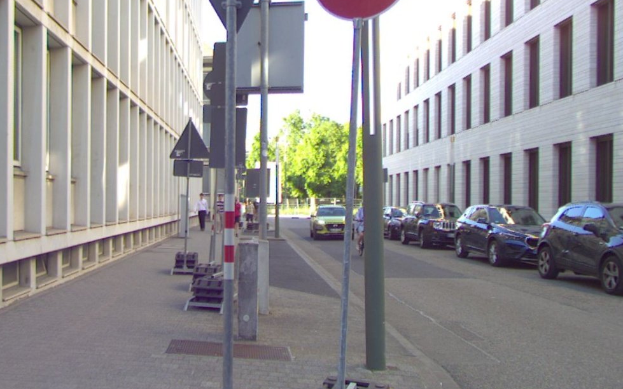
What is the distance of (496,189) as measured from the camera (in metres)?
29.9

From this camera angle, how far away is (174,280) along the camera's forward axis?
1104 centimetres

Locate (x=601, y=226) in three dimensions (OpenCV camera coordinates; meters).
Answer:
(5.23, 0.58, 12.96)

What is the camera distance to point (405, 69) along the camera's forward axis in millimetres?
39993

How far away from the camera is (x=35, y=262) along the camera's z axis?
9412mm

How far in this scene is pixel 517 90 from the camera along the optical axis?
27.7m

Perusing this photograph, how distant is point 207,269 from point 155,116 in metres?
10.3

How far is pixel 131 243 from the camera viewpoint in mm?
16389

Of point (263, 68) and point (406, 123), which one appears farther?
point (406, 123)

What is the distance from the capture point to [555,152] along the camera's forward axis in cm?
2448

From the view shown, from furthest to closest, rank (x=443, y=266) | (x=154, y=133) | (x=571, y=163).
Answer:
(x=571, y=163)
(x=154, y=133)
(x=443, y=266)

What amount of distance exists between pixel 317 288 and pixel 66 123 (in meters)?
5.19

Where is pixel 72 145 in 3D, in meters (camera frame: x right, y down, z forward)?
(-4.43, -0.89, 11.20)

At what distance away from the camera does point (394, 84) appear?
50.7m

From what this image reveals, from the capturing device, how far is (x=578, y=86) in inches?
904

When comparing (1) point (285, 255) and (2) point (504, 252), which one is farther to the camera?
(1) point (285, 255)

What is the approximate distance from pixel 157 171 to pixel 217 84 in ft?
37.1

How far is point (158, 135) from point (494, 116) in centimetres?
1624

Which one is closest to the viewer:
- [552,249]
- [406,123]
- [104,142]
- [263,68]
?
[263,68]

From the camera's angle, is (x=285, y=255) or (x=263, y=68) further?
(x=285, y=255)

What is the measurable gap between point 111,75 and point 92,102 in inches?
33.0

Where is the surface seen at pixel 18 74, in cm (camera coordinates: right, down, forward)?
(-417, -168, 848)

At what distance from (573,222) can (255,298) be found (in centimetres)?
824
